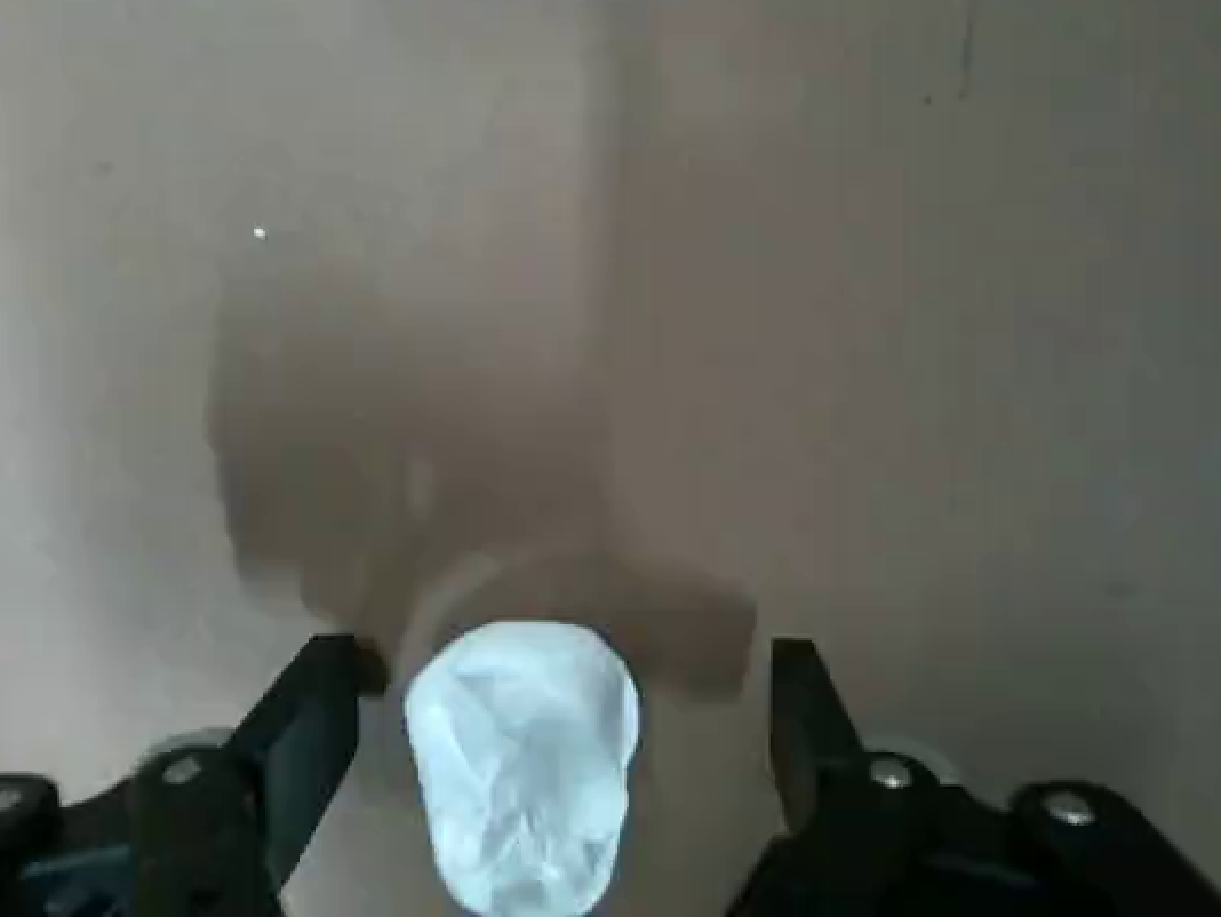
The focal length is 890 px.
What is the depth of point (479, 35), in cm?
12.6
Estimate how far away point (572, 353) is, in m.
0.139
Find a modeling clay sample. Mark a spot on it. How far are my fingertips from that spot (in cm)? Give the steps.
Where the fingertips would meet: pixel (567, 668), depth ≈ 15.6 cm
Modeling clay sample: pixel (524, 762), depth ≈ 14.5 cm
Forward = object depth - fingertip depth = 14.5 - 15.6 = -1.1 cm
Right of the fingertips ≈ -0.6 cm
Down from the fingertips ≈ 1.2 cm
Straight-line distance = sqrt(forward^2 + right^2 + down^2) = sqrt((-1.1)^2 + (-0.6)^2 + 1.2^2) = 1.7 cm
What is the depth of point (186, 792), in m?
0.098
